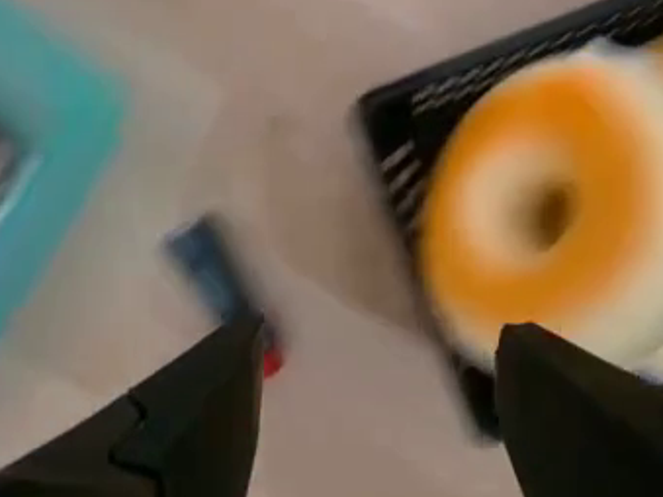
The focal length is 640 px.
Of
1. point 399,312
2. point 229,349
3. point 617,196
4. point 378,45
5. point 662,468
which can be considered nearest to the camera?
point 662,468

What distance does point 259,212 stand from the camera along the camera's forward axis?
0.240m

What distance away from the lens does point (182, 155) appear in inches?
9.33

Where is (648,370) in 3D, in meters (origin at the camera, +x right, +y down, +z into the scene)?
(0.085, 0.033, 0.172)

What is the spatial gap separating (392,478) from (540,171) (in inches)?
5.84

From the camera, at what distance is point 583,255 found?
156 millimetres

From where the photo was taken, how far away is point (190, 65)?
0.753 ft

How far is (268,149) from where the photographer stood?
0.234 m

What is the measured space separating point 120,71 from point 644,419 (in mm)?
214

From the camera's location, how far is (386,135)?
22.6 centimetres

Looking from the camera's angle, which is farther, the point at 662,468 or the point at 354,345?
the point at 354,345

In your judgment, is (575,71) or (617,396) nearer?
(617,396)

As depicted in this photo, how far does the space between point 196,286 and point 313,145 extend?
6.7 cm

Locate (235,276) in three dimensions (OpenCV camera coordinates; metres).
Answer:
(-0.036, 0.011, 0.240)

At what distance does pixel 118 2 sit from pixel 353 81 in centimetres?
9.0

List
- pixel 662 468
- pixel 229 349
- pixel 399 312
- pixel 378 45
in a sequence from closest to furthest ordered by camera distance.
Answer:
pixel 662 468, pixel 229 349, pixel 378 45, pixel 399 312

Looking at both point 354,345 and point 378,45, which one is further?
point 354,345

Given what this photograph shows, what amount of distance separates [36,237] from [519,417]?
0.697 feet

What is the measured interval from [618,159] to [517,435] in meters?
0.086

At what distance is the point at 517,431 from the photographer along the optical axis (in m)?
0.095

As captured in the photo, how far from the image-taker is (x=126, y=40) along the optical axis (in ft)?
0.752

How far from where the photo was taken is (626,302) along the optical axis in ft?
0.496

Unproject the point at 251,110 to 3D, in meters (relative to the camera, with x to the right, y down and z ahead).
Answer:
(-0.029, -0.051, 0.231)
